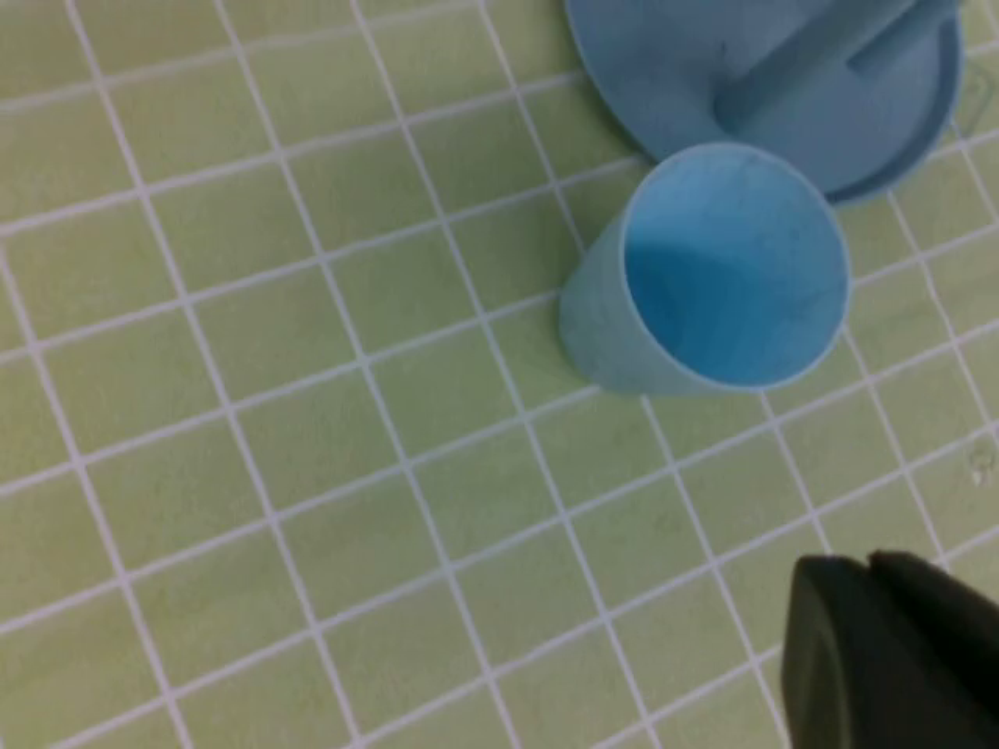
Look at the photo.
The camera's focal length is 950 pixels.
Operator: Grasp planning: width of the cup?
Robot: Looks like 91 mm.
